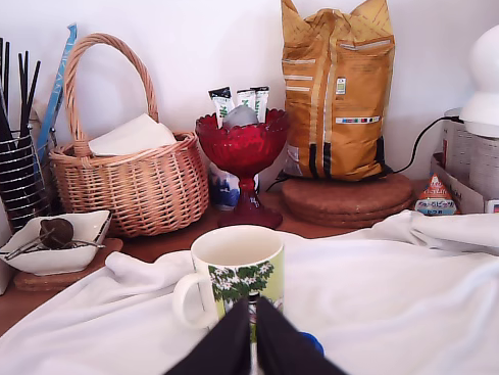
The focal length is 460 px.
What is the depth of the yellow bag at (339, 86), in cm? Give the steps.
Real size ≈ 14.5 cm
Opposite edges: (286, 87), (389, 86)
Size in pixels = √((389 - 286)² + (87 - 86)²) = 103 px
Depth = focal length · real size / size in pixels = 460 · 14.5 / 103 = 64.8 cm
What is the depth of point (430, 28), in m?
0.700
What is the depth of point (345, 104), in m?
0.657
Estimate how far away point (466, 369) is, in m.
0.331
